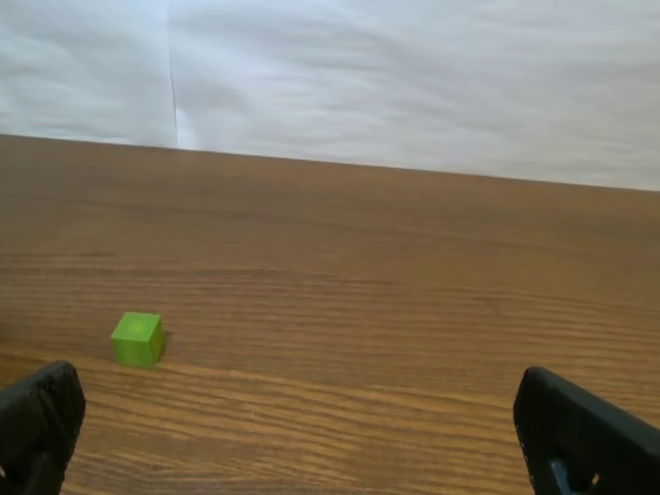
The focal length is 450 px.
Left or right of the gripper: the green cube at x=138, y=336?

Left

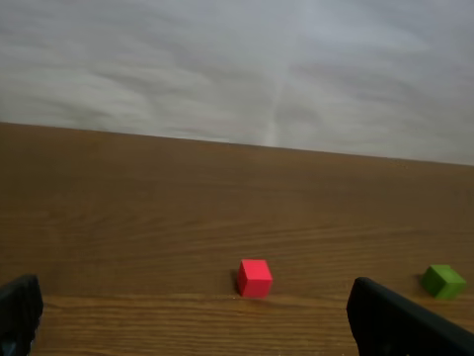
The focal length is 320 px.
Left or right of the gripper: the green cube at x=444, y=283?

Right

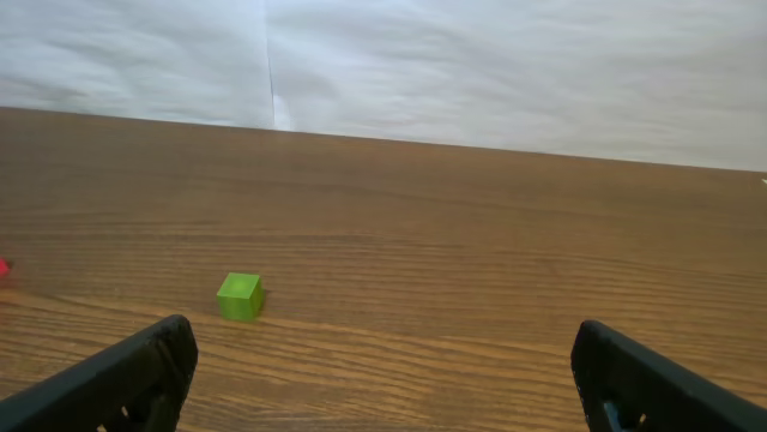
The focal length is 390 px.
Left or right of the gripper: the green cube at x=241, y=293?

Left

